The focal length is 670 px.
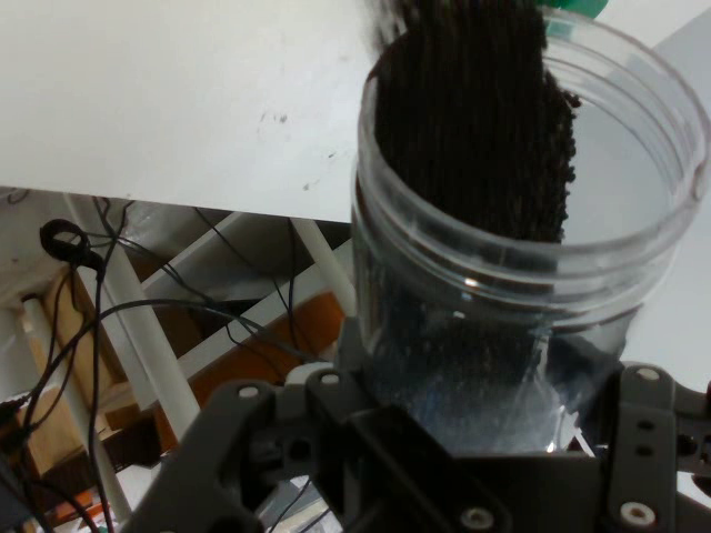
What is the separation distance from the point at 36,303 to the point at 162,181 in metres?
1.53

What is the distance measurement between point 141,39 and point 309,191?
0.906ft

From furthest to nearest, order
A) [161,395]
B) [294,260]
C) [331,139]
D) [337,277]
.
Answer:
[294,260] → [337,277] → [161,395] → [331,139]

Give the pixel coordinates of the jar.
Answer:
(522,222)

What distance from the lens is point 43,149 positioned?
14.27 inches

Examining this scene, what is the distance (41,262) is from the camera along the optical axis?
65.07 inches

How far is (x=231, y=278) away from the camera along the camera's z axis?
1.47 metres

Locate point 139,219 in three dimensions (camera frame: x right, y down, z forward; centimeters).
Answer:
(-52.1, -11.2, 162.3)

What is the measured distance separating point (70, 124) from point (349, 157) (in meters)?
0.26

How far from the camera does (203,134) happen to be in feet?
1.40

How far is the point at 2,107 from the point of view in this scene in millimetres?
320

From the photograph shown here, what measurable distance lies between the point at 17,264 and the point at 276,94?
1.40m

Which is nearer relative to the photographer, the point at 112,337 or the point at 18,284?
the point at 112,337

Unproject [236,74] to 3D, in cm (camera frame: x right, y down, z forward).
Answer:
(-6.9, -11.1, 39.0)

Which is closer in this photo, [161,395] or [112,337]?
[161,395]

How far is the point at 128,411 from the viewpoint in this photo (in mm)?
1834

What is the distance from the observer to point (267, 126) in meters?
0.46

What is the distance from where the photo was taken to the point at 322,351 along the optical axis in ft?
3.99
